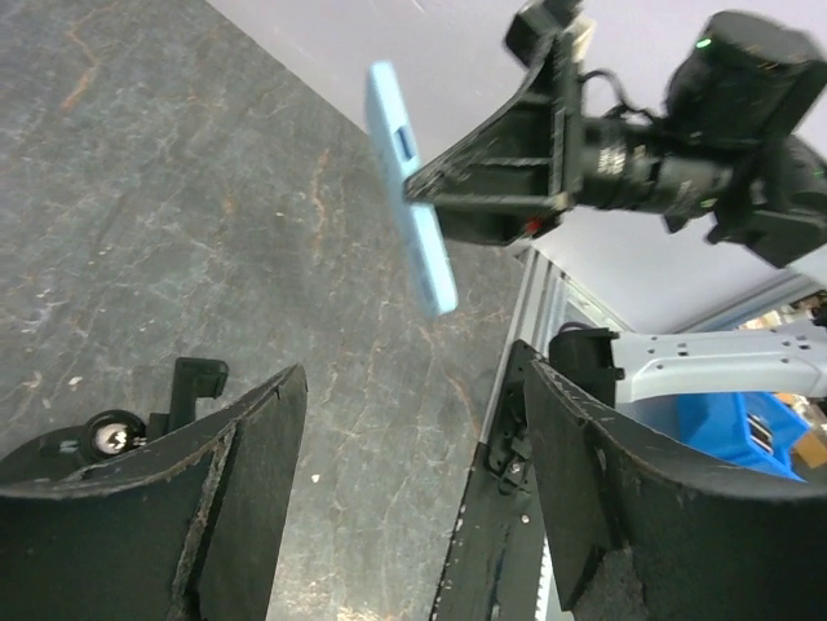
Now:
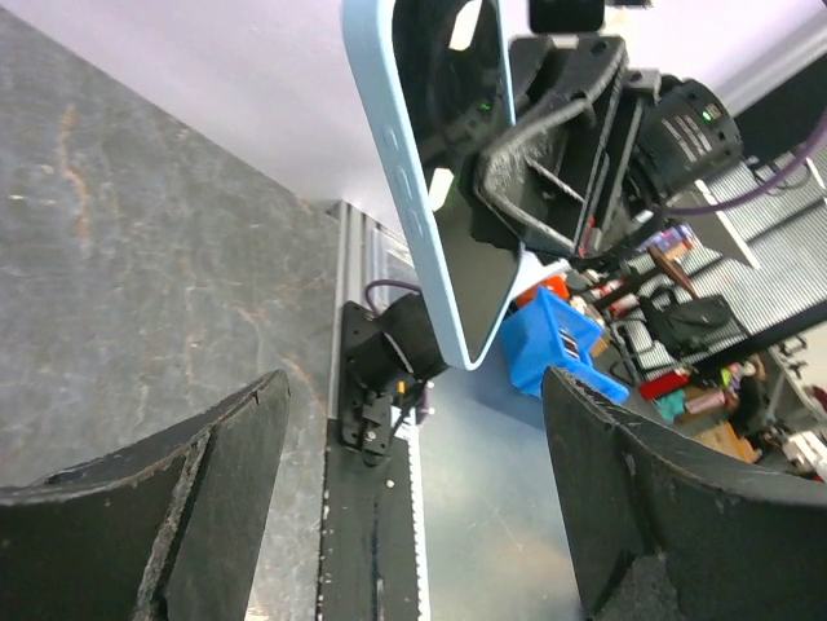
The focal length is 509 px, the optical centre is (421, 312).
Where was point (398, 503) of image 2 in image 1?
[530, 541]
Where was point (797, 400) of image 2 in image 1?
out of view
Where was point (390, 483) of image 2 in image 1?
[526, 518]
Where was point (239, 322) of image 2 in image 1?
[418, 338]
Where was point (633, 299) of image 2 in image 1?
out of view
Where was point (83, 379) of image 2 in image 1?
[294, 357]
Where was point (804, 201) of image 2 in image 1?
out of view
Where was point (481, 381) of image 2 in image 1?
hidden
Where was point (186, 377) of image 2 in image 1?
[367, 374]
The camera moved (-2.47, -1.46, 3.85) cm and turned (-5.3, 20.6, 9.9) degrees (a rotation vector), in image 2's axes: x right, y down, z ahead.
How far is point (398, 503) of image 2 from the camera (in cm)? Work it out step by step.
Same point in image 1: (530, 541)
Lens distortion: small
Without the rotation = (530, 541) rotated by (5.3, -20.6, -9.9) degrees = (377, 477)
Parallax in y = 477 - 503 = -26 px
Pixels from centre = 477 - 312 = 165 px
Depth = (focal length · move down - pixels from centre · move ahead) / parallax = (509 · (-1.46) - 165 · 3.85) / (-26) = (-743.14 - 635.25) / (-26) = -1378.39 / (-26) = 53.0 cm
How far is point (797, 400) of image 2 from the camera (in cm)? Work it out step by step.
Same point in image 1: out of view, so can't triangulate
Depth by eye ≈ 413.1 cm
